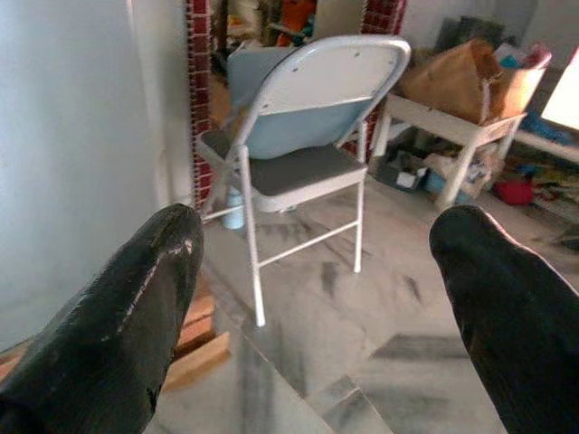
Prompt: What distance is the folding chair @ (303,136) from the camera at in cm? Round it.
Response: 95

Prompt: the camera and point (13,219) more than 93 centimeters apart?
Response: Nope

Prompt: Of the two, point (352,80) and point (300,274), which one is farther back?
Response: point (300,274)

